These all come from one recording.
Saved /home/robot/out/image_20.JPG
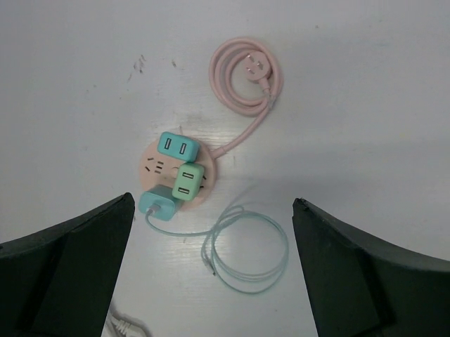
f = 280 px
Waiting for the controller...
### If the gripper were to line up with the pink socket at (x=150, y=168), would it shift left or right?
Left

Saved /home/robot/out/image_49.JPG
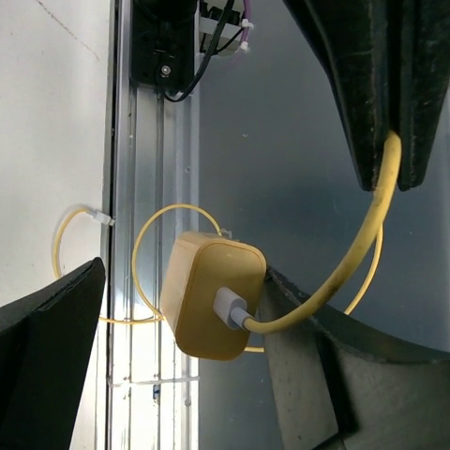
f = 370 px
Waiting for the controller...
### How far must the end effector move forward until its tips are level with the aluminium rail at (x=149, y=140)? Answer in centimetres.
23.3 cm

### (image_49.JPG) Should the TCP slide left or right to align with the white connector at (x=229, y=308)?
Right

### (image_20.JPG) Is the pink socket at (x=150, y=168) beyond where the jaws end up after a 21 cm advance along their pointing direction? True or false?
False

